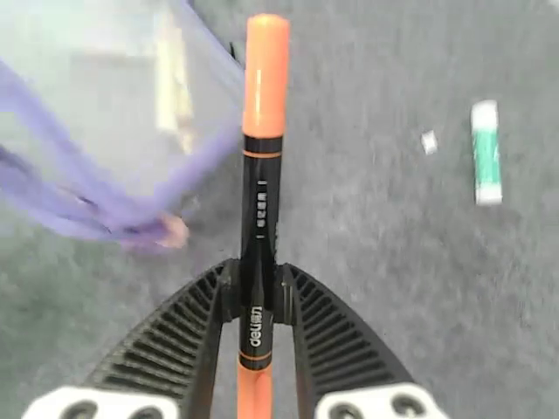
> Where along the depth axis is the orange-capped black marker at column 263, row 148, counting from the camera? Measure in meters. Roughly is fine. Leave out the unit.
0.12
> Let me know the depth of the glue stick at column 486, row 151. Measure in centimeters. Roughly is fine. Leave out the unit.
33
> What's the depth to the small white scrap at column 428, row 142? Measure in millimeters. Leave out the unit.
343
